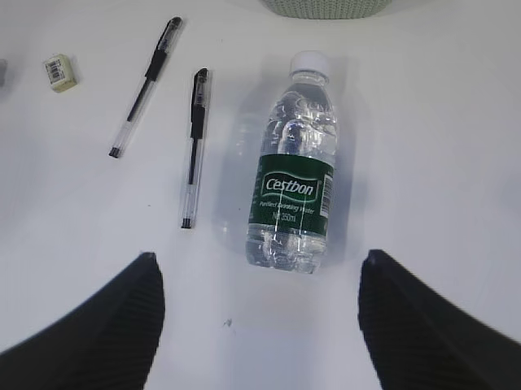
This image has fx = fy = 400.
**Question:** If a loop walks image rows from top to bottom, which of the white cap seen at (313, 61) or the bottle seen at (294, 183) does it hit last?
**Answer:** The bottle.

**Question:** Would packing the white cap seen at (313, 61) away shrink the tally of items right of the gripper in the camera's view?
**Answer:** Yes.

